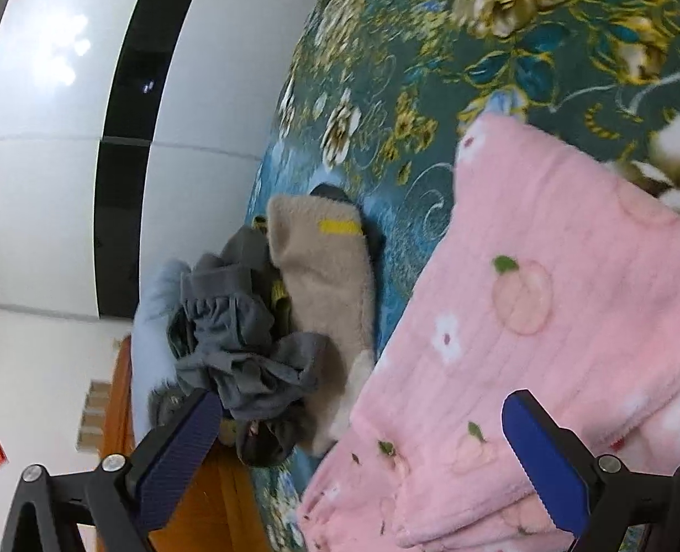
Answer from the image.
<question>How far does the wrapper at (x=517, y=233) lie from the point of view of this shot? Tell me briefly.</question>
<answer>I can't find the wrapper in this picture.</answer>
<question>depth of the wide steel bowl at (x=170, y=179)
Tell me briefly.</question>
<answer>There isn't a wide steel bowl in this view.</answer>
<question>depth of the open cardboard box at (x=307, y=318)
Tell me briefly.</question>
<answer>I don't see the open cardboard box anywhere in the frame.</answer>
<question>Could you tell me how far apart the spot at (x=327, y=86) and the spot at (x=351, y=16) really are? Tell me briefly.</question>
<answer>188 mm or so.</answer>
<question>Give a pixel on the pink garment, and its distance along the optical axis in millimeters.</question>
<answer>(x=562, y=333), 140 mm</answer>
